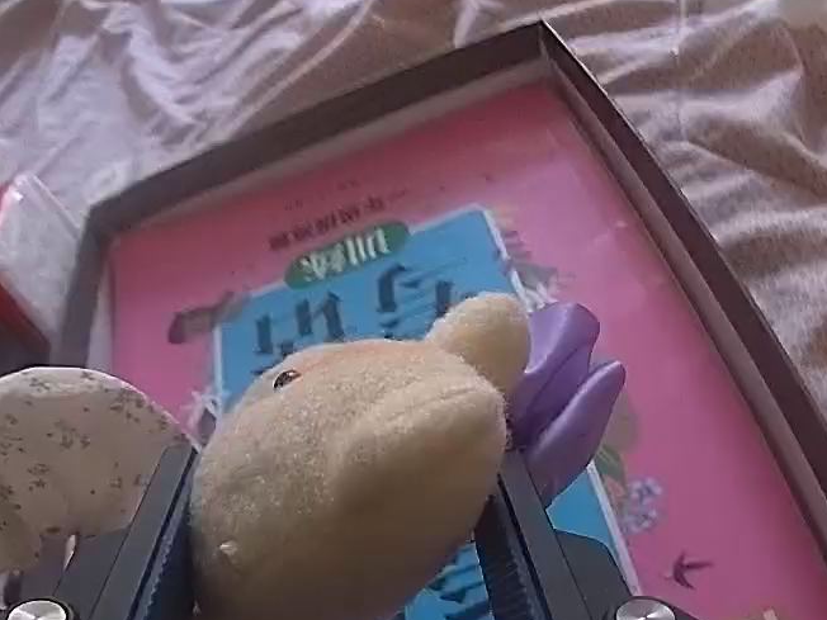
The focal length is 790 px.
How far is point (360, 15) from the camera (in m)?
0.394
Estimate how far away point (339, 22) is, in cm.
41.5
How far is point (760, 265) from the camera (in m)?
0.226
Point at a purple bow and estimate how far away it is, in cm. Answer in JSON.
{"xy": [565, 403], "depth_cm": 14.0}
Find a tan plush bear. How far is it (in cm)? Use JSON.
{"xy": [346, 477], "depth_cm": 8.9}
